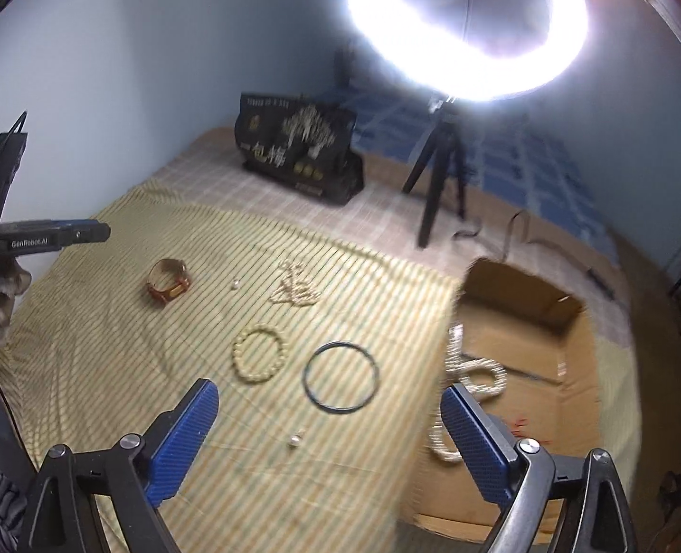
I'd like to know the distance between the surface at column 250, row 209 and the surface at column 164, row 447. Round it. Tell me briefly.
Around 39 cm, point to point.

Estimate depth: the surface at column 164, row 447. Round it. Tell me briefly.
6 cm or so.

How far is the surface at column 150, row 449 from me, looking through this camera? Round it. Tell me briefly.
It's 6 cm away.

